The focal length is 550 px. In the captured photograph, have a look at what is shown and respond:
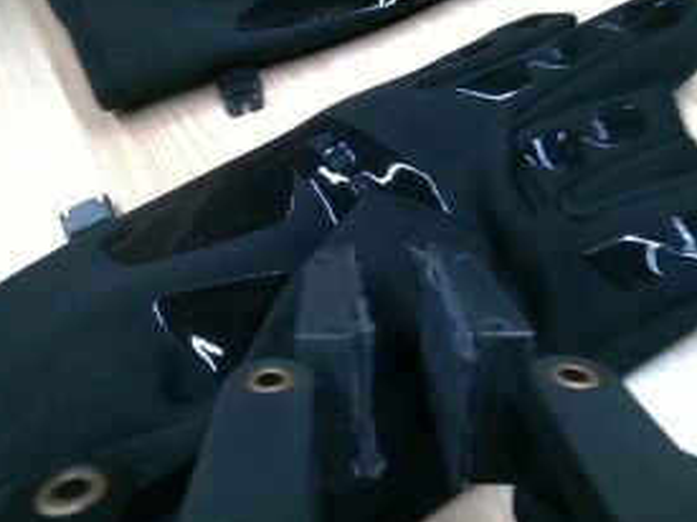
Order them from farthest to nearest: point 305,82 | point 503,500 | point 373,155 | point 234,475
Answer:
point 305,82
point 373,155
point 503,500
point 234,475

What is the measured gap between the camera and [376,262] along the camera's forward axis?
0.104 m

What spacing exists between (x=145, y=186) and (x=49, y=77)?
0.062 metres

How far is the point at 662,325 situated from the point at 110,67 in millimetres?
160

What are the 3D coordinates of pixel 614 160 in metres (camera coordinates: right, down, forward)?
(0.064, -0.024, 0.133)

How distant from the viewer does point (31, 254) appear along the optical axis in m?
0.143

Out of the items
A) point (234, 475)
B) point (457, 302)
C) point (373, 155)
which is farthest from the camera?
point (373, 155)

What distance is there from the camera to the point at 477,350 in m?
0.069

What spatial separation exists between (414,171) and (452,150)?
0.010 metres

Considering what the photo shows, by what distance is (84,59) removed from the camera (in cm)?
16.0

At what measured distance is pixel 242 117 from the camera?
0.161m

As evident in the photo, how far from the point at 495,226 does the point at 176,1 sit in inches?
5.09

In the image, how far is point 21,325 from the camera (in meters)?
0.100

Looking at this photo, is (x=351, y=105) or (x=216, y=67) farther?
(x=216, y=67)

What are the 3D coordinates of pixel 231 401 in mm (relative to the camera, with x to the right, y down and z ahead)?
(-14, 17, 66)

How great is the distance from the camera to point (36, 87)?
0.572ft

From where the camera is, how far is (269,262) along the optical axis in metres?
0.106

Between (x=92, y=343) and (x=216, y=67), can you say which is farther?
(x=216, y=67)

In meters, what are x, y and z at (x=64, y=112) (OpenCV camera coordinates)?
(-0.088, -0.046, 0.168)

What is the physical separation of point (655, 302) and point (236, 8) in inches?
5.71

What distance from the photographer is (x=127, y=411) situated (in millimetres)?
93

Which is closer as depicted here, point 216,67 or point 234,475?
point 234,475

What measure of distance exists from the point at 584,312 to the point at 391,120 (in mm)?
62
